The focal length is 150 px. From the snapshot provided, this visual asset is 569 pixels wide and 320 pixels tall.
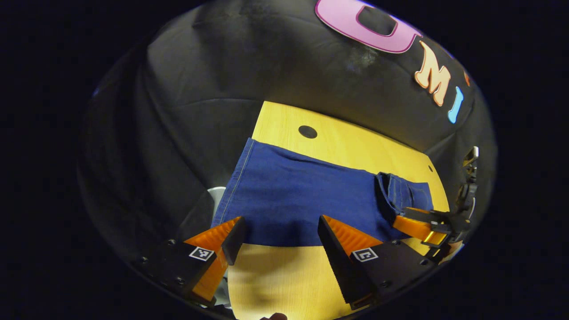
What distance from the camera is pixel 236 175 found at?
28.4cm

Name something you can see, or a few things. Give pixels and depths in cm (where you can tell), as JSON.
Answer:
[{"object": "jeans", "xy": [306, 195], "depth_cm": 28.5}, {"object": "black cloth wall", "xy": [213, 84]}, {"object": "pale wooden table", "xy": [284, 279]}]

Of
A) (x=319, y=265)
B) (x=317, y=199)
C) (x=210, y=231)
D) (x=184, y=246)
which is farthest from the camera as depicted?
(x=317, y=199)

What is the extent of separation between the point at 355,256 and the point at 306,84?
48.3 cm

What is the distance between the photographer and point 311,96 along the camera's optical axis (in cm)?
43.5

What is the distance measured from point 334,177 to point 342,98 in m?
0.318

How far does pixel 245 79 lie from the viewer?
0.376 m

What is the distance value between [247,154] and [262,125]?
0.425ft

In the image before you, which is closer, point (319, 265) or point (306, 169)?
point (319, 265)

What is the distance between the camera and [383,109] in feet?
1.364

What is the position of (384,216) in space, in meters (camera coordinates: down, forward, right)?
(0.150, 0.265, 0.247)

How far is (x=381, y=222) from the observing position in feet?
0.850

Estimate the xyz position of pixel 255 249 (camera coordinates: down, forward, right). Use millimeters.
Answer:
(166, 197, -49)

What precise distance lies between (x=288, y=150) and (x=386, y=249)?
1.011 feet

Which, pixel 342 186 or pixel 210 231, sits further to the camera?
pixel 342 186

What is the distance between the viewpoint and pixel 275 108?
46.6 cm

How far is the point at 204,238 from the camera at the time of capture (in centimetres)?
8.8

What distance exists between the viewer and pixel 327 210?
0.272 metres
